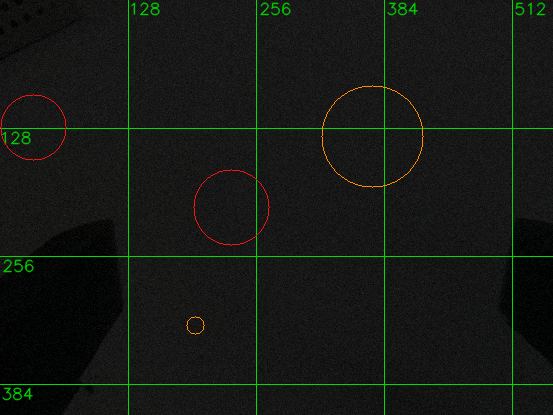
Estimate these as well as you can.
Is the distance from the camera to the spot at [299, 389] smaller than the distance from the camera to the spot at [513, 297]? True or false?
False
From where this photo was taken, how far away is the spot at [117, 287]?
0.091 metres
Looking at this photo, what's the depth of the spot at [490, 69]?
0.258 metres
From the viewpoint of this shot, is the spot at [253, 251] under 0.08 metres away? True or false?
False
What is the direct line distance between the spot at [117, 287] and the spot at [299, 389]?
0.074 metres
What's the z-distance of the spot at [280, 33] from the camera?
0.342 metres
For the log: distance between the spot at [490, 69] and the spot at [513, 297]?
0.213 metres
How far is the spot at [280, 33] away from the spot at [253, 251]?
0.230 metres
